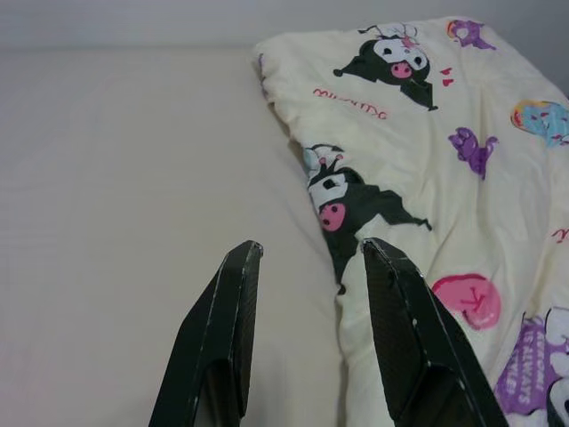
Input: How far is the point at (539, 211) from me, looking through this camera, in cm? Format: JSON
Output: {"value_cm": 49.2}
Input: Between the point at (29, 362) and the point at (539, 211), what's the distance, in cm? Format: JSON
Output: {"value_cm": 65.3}
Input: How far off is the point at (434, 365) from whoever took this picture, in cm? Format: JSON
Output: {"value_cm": 6.5}
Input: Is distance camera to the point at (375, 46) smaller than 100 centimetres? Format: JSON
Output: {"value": true}
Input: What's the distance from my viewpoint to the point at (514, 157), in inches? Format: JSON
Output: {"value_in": 21.9}
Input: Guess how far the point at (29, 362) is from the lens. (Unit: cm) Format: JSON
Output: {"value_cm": 39.0}
